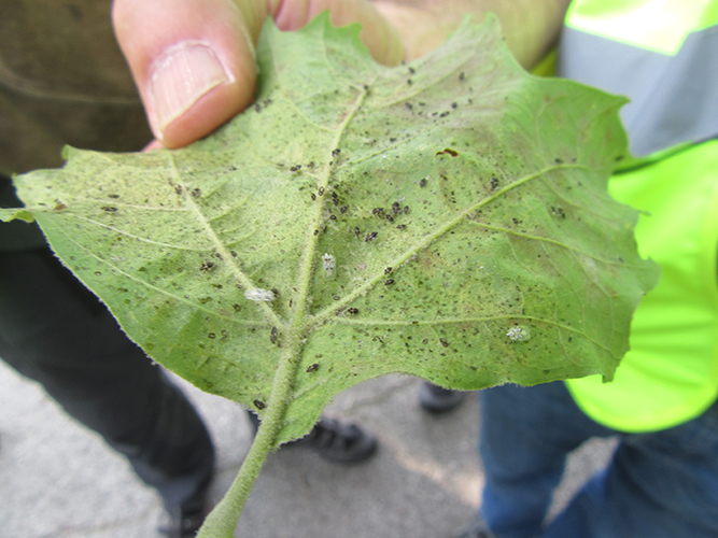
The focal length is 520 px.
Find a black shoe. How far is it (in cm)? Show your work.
Position in the image: (334, 440)
Opposite edges: (251, 422), (376, 449)
Apparent size = sqrt((376 - 251)^2 + (449 - 422)^2) = 128 px
Physical size: about 23.0 cm
Depth = focal length * physical size / apparent size = 520 * 23.0 / 128 = 93.4 cm
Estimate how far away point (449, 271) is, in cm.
34.5
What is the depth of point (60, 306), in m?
0.633
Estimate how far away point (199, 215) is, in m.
0.377
